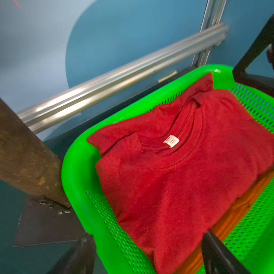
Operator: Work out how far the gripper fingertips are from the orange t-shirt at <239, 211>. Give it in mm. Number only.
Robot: 221
